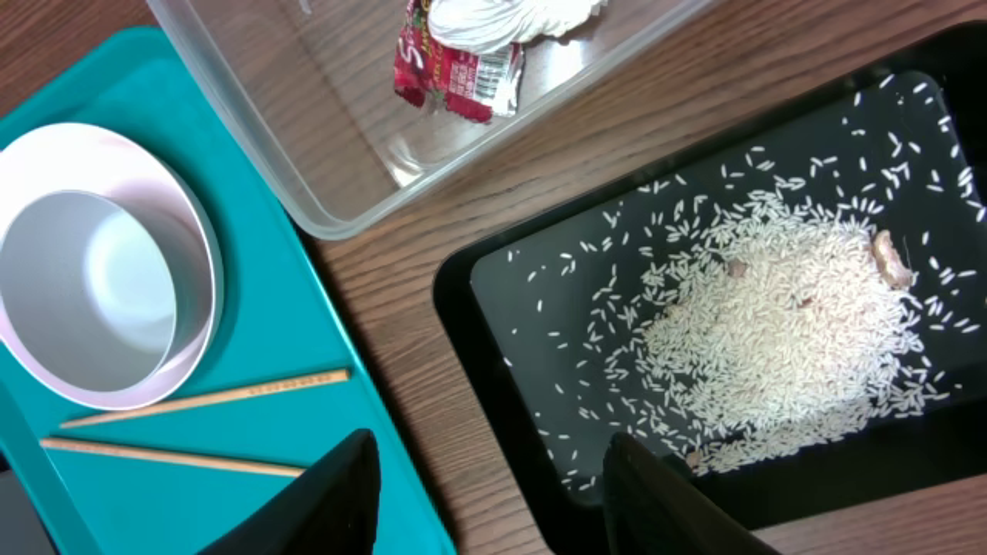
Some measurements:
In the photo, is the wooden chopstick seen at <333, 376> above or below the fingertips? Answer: The wooden chopstick seen at <333, 376> appears above the fingertips in the photo.
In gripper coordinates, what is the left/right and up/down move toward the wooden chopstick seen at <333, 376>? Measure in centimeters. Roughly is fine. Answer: It's 10 cm left and 12 cm down.
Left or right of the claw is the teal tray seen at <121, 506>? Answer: Should be left.
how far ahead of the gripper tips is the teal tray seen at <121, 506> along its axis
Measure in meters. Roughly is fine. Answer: 0.20 m forward.
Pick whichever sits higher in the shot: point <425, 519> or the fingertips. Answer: In the shot, the fingertips appear higher than point <425, 519>.
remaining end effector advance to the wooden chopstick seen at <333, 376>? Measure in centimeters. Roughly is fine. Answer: 19 cm.
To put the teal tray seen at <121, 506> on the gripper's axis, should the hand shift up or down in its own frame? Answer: Move down.
